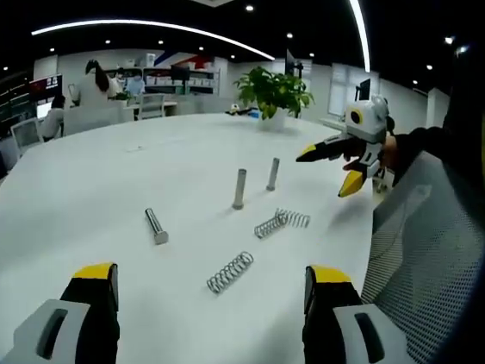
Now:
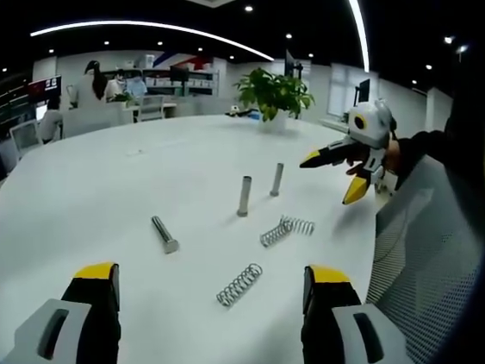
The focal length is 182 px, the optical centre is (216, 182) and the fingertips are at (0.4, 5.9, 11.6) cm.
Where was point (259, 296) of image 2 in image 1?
[251, 284]
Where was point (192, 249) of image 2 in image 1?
[185, 240]
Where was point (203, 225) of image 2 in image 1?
[197, 217]
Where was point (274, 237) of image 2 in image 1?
[268, 229]
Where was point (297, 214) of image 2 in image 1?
[293, 207]
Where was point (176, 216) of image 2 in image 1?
[170, 209]
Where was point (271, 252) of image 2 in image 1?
[266, 243]
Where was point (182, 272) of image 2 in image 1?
[173, 261]
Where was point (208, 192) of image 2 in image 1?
[204, 187]
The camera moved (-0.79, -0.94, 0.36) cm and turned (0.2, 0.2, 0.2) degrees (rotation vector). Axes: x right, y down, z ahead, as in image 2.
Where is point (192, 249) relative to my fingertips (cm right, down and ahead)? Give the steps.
Match in image 1: (185, 240)
Lens distortion: small
With the camera's turn undone = (185, 240) rotated by (-0.2, -0.2, -0.2) degrees = (185, 241)
Shift in y = 241 - 249 = -8 px, too small to triangulate
Estimated depth: about 19.8 cm
Right of the camera: about -2.7 cm
Down from the camera: about 7.7 cm
From the fingertips = (right, down, depth) - fingertips = (-2.7, 7.7, 19.8) - (0.4, 5.9, 11.6) = (-3.1, 1.8, 8.2) cm
Between the fingers? no
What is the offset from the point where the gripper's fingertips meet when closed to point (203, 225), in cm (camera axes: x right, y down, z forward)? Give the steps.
Match in image 1: (197, 217)
Lens distortion: small
With the camera's turn undone = (197, 217) rotated by (-0.2, -0.2, -0.2) degrees = (196, 218)
Shift in x = 196 - 203 = -7 px, too small to triangulate
Estimated depth: about 23.7 cm
Right of the camera = (x - centre x) * depth / focal length = (203 - 216) * 23.7 / 182 = -1.7 cm
Down from the camera = (y - centre y) * depth / focal length = (225 - 182) * 23.7 / 182 = 5.6 cm
From the fingertips = (right, down, depth) - fingertips = (-1.7, 5.6, 23.7) - (0.4, 5.9, 11.6) = (-2.1, -0.3, 12.1) cm
Between the fingers? no
